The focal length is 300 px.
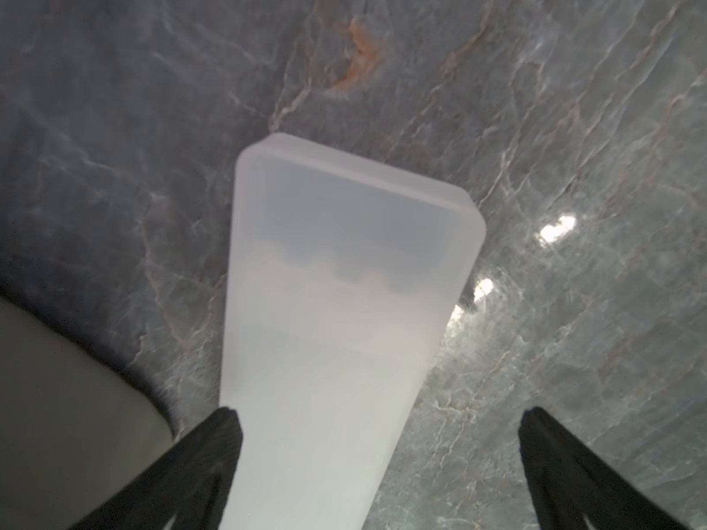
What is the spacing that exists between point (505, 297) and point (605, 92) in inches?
2.74

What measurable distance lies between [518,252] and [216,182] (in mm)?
110

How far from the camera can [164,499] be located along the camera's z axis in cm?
7.0

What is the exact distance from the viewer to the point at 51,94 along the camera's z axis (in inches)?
3.82

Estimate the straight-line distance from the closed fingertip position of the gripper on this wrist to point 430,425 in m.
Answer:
0.062

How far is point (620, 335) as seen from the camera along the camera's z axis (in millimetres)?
117

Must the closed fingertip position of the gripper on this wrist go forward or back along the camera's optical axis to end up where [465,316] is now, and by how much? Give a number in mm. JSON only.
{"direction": "forward", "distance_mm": 23}

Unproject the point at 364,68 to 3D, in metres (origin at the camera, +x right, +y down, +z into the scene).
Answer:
(0.004, -0.055, 0.087)

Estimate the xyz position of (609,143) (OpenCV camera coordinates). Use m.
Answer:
(0.083, -0.037, 0.090)

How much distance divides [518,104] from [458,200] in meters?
0.032

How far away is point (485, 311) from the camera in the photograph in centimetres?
11.7

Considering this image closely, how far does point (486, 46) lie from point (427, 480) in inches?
7.28

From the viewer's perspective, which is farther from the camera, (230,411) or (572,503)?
(230,411)

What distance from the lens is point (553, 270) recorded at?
108mm

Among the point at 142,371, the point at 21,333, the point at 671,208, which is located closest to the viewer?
the point at 671,208

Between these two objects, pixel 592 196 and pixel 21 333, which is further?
pixel 21 333

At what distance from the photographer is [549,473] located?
0.077m

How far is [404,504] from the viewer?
6.66 inches

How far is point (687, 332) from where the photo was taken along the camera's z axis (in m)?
0.115

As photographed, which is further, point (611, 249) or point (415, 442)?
point (415, 442)

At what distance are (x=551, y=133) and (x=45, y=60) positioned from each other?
15.5cm

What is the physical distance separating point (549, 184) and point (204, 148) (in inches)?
4.55

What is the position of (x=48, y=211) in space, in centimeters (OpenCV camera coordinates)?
(-10.7, -1.8, 11.3)

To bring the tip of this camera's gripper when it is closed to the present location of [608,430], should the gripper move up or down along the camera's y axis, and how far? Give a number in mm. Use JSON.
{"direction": "down", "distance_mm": 27}

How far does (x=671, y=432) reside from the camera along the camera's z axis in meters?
0.137

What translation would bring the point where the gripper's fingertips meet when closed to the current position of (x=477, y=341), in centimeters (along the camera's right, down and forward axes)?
(4.5, -1.9, 2.7)

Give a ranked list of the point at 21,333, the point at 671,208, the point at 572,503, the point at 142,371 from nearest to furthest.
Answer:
the point at 572,503, the point at 671,208, the point at 21,333, the point at 142,371
